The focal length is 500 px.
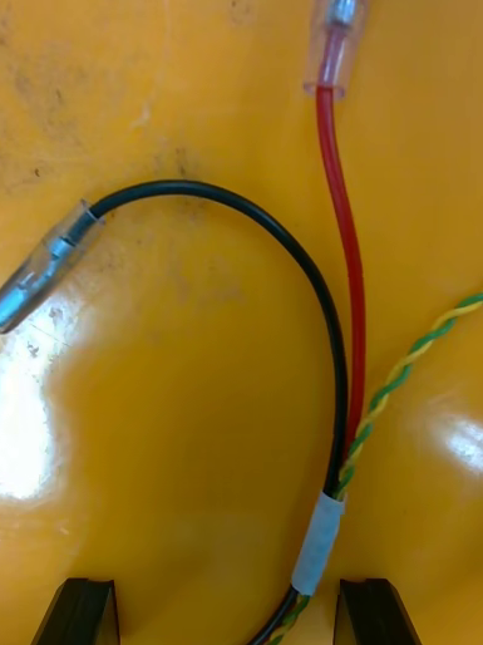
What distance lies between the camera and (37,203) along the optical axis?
7.1 centimetres

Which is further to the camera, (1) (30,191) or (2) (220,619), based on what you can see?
(2) (220,619)

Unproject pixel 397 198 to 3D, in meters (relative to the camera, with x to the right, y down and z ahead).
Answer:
(0.022, -0.017, 0.072)

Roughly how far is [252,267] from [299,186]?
0.013 metres

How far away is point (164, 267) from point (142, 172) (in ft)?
0.045

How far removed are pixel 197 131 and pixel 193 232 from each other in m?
0.014

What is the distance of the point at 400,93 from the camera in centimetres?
6.7

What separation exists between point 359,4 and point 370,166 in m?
0.019

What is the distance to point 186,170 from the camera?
0.229 ft

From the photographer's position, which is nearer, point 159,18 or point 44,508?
point 159,18

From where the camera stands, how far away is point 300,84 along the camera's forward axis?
0.067 m

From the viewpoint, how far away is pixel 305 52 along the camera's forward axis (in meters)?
0.066

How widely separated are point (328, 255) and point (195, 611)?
0.246ft

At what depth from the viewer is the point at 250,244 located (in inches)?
2.89

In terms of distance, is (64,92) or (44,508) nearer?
(64,92)

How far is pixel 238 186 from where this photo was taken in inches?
2.78

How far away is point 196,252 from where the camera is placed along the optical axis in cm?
7.4

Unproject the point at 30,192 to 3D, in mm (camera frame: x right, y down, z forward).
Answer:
(-30, -18, 70)

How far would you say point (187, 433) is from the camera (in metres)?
0.083

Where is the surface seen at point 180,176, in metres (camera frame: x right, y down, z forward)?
(-0.009, -0.020, 0.070)

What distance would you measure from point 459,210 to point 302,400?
3.7 cm
